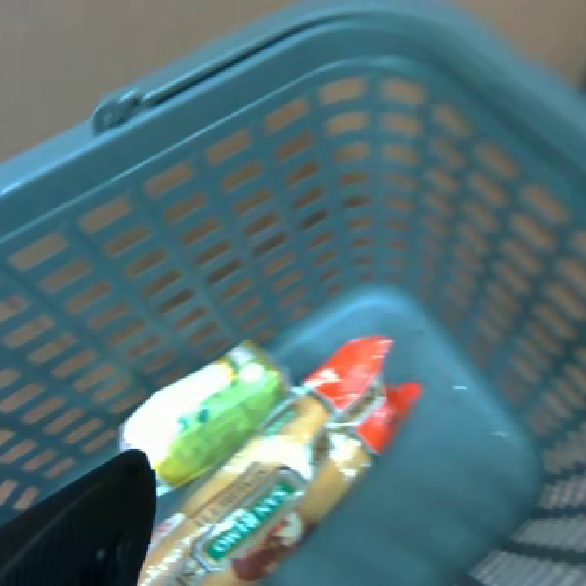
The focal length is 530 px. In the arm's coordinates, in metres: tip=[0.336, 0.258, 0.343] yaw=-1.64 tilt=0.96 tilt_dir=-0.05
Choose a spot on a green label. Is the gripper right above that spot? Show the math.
Green label: at (249, 518)
Going straight down, the gripper lands at: (380, 559)
Gap right in the picture ≈ -0.086 m
Gap up in the picture ≈ 0.022 m
Picture right, in the arm's axes = (cos(yaw), sin(yaw)) = (cos(-1.64), sin(-1.64)) = (-0.069, -0.998)
Picture up, in the arm's axes = (-sin(yaw), cos(yaw)) = (0.998, -0.069)
Move = gap right * picture right + gap up * picture up = -0.086 * (-0.069, -0.998) + 0.022 * (0.998, -0.069) = (0.028, 0.084) m
Target = tip + move = (0.336, 0.258) + (0.028, 0.084) = (0.364, 0.342) m
Length of the move = sqrt(0.028^2 + 0.084^2) = 0.089 m
Lined up (within 0.02 m)? 0.089 >= 0.02, so no
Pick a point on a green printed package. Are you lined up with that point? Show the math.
Green printed package: at (196, 422)
Going straight down, the gripper lands at: (380, 559)
Gap right in the picture ≈ -0.131 m
Gap up in the picture ≈ 0.085 m
Picture right, in the arm's axes = (cos(yaw), sin(yaw)) = (cos(-1.64), sin(-1.64)) = (-0.069, -0.998)
Picture up, in the arm's axes = (-sin(yaw), cos(yaw)) = (0.998, -0.069)
Move = gap right * picture right + gap up * picture up = -0.131 * (-0.069, -0.998) + 0.085 * (0.998, -0.069) = (0.094, 0.125) m
Target = tip + move = (0.336, 0.258) + (0.094, 0.125) = (0.430, 0.383) m
Length of the move = sqrt(0.094^2 + 0.125^2) = 0.156 m
Lined up (within 0.02 m)? 0.156 >= 0.02, so no
